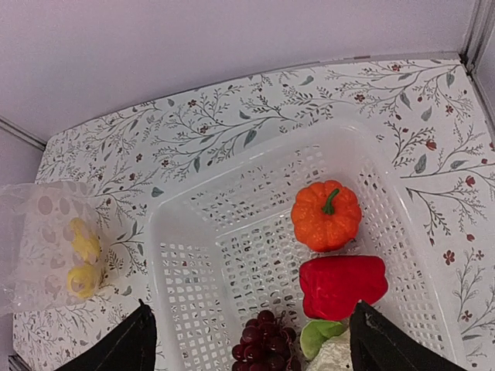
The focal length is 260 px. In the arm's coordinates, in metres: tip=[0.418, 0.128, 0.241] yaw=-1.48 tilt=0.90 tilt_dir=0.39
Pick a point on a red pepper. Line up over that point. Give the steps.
Red pepper: pixel (336, 282)
Spot straight below the gripper: (310, 300)
Offset right in the image ≈ 0.027 m
Offset up in the image ≈ 0.016 m
Image right, in the arm's axes = (cos(yaw), sin(yaw)) = (cos(-1.48), sin(-1.48)) = (0.091, -0.996)
Image up, in the arm's axes = (-sin(yaw), cos(yaw)) = (0.996, 0.091)
Move = offset right × image right + offset up × image up = 0.027 × (0.091, -0.996) + 0.016 × (0.996, 0.091) = (0.018, -0.025) m
New position = tip + move = (0.418, 0.128) + (0.018, -0.025) = (0.436, 0.103) m
Length of the move = √(0.018² + (-0.025)²) = 0.031 m
Lined up before moving (within 0.02 m)? 0.031 ≥ 0.02, so no
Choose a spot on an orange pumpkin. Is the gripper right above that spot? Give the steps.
Orange pumpkin: pixel (326, 216)
Spot straight below the gripper: (310, 300)
Offset right in the image ≈ 0.022 m
Offset up in the image ≈ 0.084 m
Image right, in the arm's axes = (cos(yaw), sin(yaw)) = (cos(-1.48), sin(-1.48)) = (0.091, -0.996)
Image up, in the arm's axes = (-sin(yaw), cos(yaw)) = (0.996, 0.091)
Move = offset right × image right + offset up × image up = 0.022 × (0.091, -0.996) + 0.084 × (0.996, 0.091) = (0.086, -0.014) m
New position = tip + move = (0.418, 0.128) + (0.086, -0.014) = (0.504, 0.114) m
Length of the move = √(0.086² + (-0.014)²) = 0.087 m
Lined up (within 0.02 m)? 0.087 ≥ 0.02, so no
